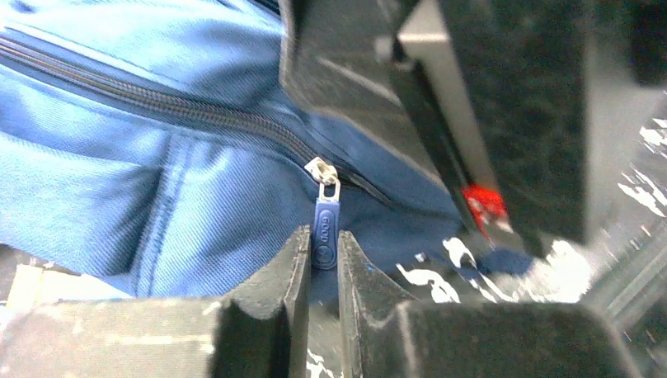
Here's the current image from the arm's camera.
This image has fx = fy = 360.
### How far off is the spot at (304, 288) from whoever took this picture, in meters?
Relative to the camera, the spot at (304, 288) sits at a depth of 0.099 meters.

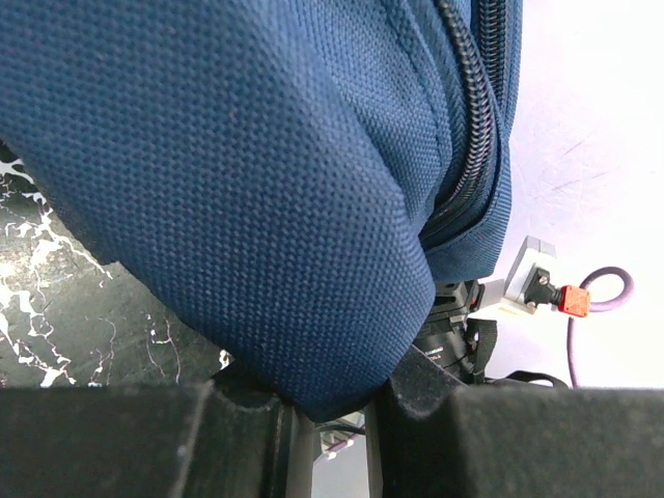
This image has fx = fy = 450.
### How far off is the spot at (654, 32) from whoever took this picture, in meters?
Relative to the camera, the spot at (654, 32) sits at a depth of 0.477 meters.

